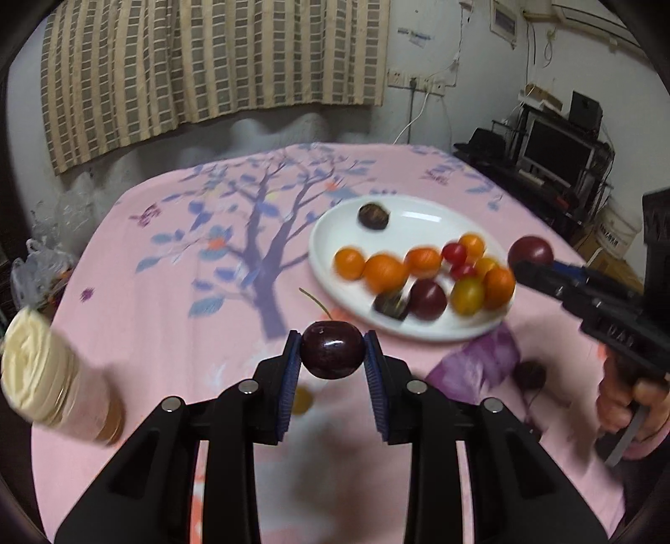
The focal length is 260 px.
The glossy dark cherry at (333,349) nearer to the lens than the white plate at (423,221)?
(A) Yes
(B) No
(A)
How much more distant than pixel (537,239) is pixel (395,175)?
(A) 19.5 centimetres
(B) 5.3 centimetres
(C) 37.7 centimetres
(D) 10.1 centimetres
(C)
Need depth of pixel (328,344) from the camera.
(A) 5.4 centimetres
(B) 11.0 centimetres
(B)
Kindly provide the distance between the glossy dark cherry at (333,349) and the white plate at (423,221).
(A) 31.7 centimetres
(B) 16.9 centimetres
(A)
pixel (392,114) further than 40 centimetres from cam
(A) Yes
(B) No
(A)
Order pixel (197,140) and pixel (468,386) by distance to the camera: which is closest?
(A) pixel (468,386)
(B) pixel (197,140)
(A)
